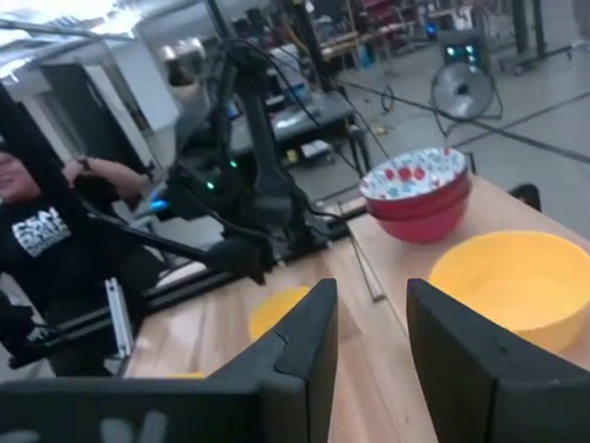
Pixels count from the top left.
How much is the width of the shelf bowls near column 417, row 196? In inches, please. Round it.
Around 4 inches across.
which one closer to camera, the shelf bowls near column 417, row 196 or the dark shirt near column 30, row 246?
The shelf bowls, by the look of it.
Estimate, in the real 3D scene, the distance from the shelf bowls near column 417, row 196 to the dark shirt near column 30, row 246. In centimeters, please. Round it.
Best guess: 84 centimeters.
